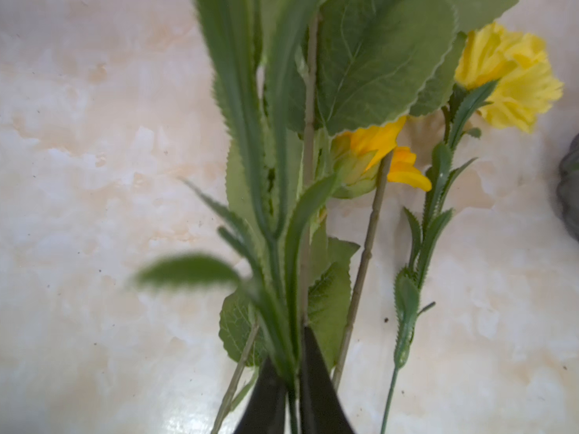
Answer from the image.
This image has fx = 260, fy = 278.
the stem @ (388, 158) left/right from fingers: right 4.6cm
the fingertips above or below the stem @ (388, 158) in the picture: below
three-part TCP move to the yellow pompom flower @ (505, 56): right 10.6cm, then up 8.9cm, then forward 8.6cm
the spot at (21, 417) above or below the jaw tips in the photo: below
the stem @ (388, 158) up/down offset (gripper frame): up 4.7cm
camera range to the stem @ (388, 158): 12.8cm
